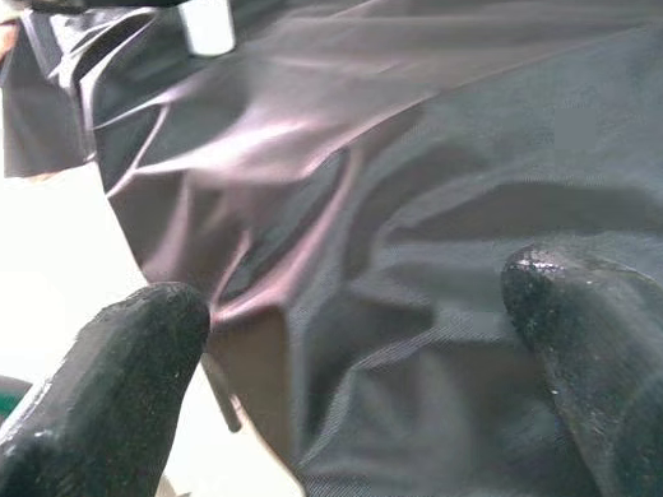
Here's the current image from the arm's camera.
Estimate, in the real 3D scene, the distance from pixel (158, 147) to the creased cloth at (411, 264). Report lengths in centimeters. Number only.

13.5

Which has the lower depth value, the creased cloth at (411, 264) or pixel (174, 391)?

pixel (174, 391)

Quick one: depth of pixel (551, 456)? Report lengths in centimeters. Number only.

9.4

